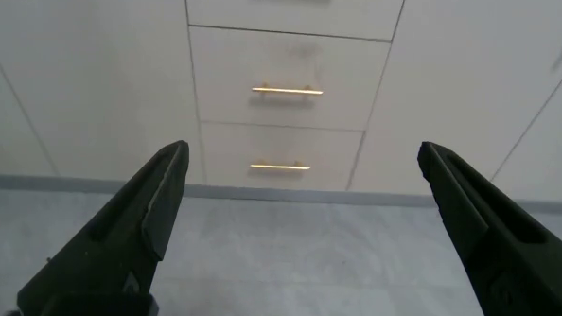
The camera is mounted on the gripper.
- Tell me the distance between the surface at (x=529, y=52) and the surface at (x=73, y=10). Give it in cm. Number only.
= 97.9
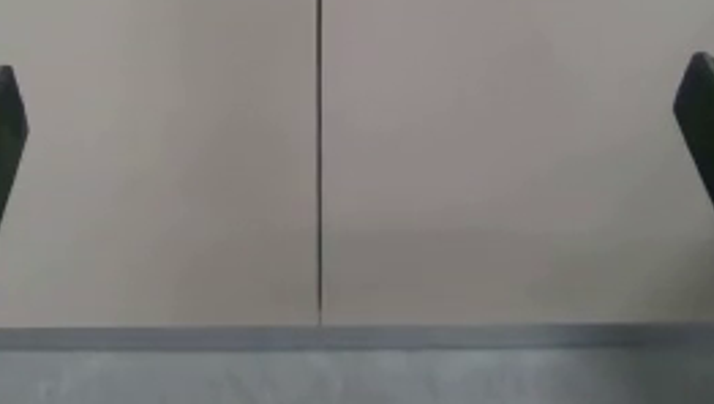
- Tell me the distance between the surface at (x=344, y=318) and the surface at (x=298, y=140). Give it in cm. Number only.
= 24.4
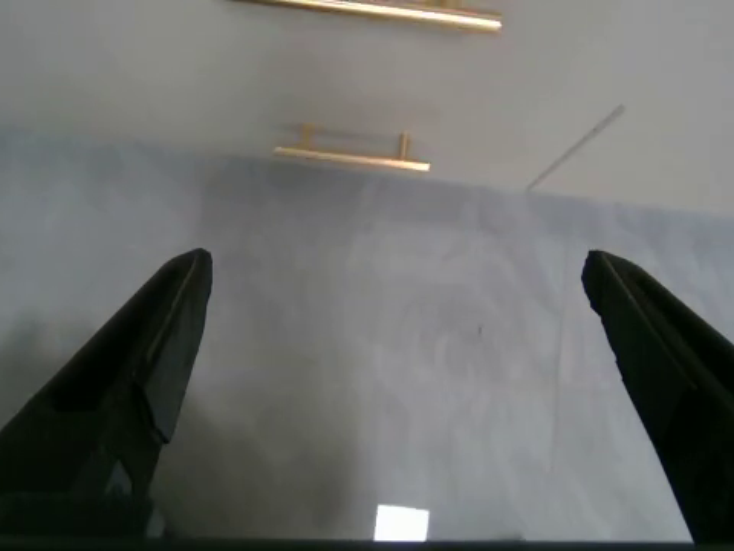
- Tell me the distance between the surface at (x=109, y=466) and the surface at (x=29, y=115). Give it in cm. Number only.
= 63.2
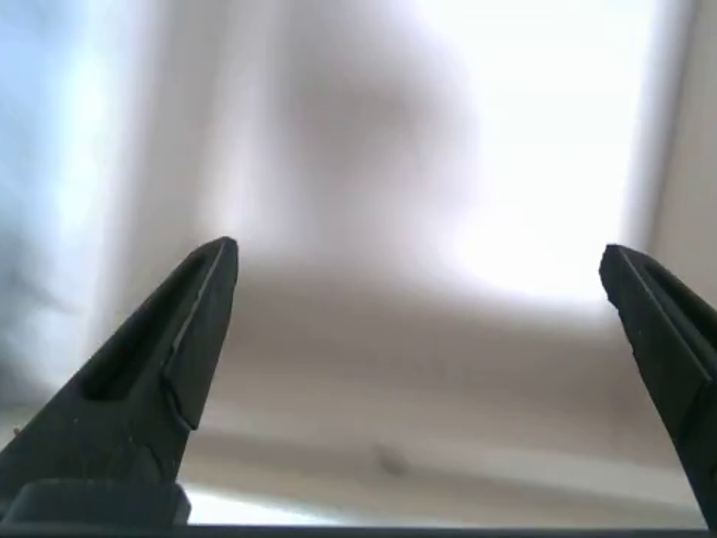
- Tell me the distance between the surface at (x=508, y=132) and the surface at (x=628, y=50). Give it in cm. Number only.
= 11.6
